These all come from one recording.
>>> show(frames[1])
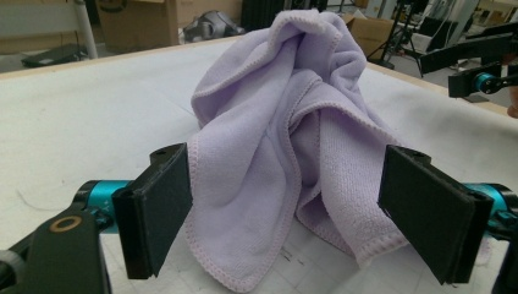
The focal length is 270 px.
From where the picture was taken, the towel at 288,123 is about 16.7 cm away.
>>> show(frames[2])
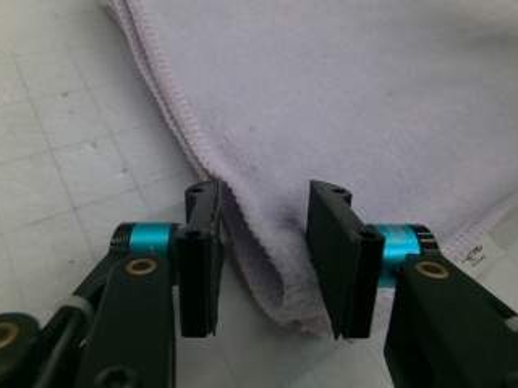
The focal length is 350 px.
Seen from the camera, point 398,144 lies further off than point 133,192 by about 4.1 cm.
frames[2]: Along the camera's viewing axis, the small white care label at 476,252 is 13.6 cm out.
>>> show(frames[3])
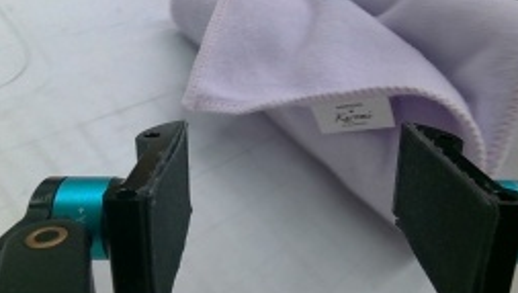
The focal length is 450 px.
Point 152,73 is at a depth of 23.0 cm.
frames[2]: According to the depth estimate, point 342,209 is 8.4 cm from the camera.
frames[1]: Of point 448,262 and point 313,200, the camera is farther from point 313,200.
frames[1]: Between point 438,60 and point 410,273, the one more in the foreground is point 410,273.
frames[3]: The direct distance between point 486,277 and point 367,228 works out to 13.6 cm.
